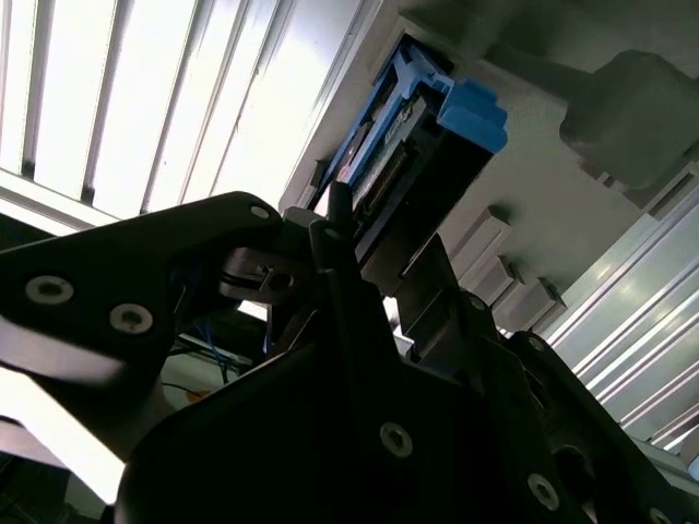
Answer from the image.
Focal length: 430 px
i need the depth for the surface at x=500, y=20
Give it in centimetres. A rough figure will do. Answer: approx. 22 centimetres
is the surface at x=490, y=168 behind the surface at x=622, y=170 depth-wise
True or false? Answer: true
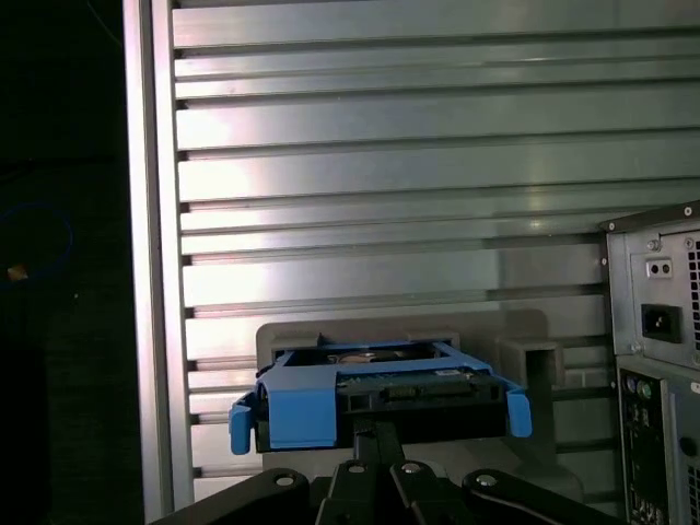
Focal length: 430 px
i need the depth for the surface at x=398, y=166
Give it in centimetres. A rough figure will do. Answer: approx. 33 centimetres
is the surface at x=43, y=152 behind the surface at x=319, y=220 depth-wise
True or false? Answer: true
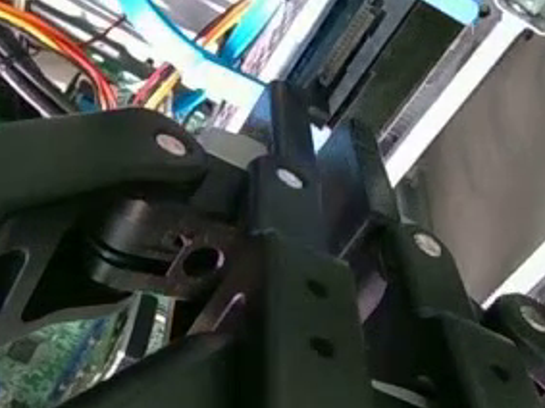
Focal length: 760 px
i need the depth for the surface at x=112, y=6
Give it in centimetres. A rough figure will do. Answer: approx. 33 centimetres
is the surface at x=39, y=274 behind the surface at x=391, y=243 depth-wise
True or false? Answer: false
